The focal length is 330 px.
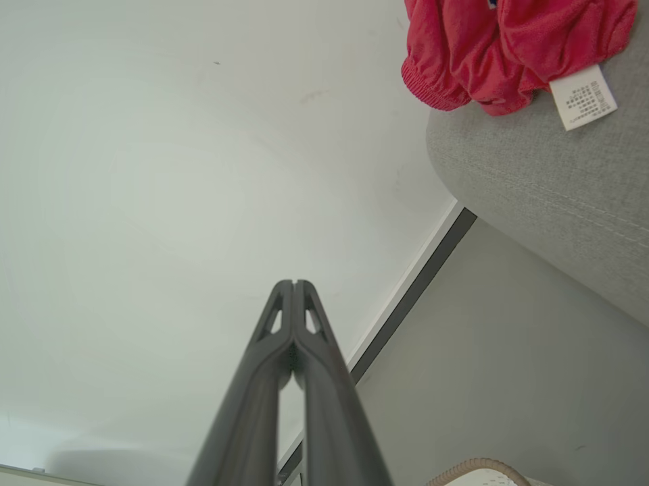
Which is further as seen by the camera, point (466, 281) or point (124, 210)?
point (466, 281)

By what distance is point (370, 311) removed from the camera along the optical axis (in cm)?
81.4

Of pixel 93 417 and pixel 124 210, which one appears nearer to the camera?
pixel 124 210

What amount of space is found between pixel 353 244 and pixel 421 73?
1.564ft

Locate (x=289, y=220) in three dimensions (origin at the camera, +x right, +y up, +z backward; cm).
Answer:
(-7.4, 4.6, -67.7)

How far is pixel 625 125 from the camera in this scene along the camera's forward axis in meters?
0.18

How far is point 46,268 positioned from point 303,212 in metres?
0.54

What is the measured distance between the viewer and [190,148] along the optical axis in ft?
1.93

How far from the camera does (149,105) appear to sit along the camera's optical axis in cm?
54.9

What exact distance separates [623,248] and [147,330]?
2.675 ft

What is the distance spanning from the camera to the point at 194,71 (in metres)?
0.54

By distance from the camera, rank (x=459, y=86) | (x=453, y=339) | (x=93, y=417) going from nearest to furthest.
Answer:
1. (x=459, y=86)
2. (x=453, y=339)
3. (x=93, y=417)

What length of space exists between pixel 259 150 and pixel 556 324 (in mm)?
566

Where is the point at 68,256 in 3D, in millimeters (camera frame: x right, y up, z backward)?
(-518, -25, -625)

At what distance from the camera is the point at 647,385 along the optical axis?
15.38 inches

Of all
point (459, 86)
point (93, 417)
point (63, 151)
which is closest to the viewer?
point (459, 86)

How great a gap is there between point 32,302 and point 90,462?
0.60 metres

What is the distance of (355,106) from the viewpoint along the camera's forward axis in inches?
24.04

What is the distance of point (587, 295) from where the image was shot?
19.53 inches

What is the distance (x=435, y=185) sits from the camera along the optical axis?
2.304ft

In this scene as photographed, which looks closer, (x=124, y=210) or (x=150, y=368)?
(x=124, y=210)

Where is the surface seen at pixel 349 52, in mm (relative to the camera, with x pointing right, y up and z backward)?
(39, 314, -573)

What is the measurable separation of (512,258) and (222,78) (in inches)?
23.75
